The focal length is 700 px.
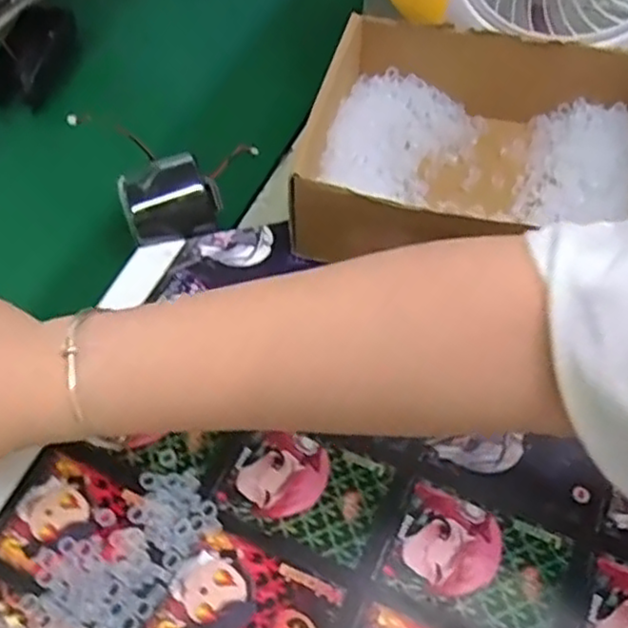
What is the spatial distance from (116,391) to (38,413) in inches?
1.32

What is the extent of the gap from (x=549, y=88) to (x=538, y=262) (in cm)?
27.6

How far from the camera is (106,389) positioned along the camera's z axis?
0.28 metres

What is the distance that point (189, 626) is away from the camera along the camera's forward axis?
13.17 inches

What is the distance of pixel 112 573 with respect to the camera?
13.56 inches

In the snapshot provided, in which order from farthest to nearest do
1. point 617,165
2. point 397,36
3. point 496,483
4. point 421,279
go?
point 397,36, point 617,165, point 496,483, point 421,279

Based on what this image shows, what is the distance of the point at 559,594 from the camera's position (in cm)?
33.5

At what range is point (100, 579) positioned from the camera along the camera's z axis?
343 millimetres

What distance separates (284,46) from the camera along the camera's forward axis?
2.102 feet

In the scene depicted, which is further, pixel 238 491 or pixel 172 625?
pixel 238 491

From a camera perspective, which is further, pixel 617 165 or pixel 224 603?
pixel 617 165

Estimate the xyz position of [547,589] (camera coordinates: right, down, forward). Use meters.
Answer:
(0.110, 0.129, 0.337)

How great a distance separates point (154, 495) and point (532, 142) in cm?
34.6

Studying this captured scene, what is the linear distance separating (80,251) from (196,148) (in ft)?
0.50

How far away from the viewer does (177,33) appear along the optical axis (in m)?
0.65

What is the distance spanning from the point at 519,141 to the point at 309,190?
0.616ft

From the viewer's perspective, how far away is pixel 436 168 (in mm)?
491

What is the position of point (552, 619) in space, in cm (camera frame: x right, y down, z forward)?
(10.9, 14.0, 32.9)

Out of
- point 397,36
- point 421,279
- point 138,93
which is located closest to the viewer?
point 421,279

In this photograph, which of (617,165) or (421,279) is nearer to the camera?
(421,279)

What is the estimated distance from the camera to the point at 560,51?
45.9cm

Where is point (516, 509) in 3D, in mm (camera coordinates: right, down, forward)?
(102, 98, 360)

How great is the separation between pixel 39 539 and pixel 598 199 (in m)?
0.37
